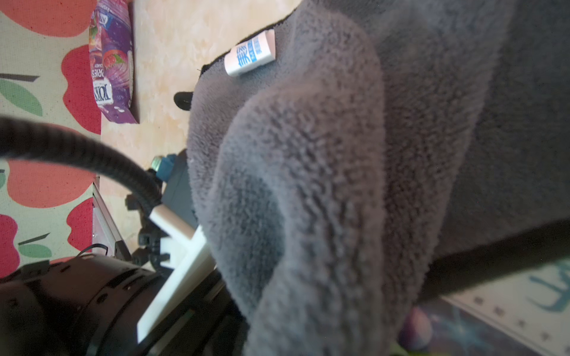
the depth at point <501, 294> in centimeters?
=> 7.9
which one is more distant point <124, 15> or point <59, 110>
=> point <59, 110>
How much distance separates the camera from point <198, 12> in centimeters?
=> 18.7
Which is farther from the spot the photo was taken from, point <419, 343> or point <153, 43>?
=> point <153, 43>
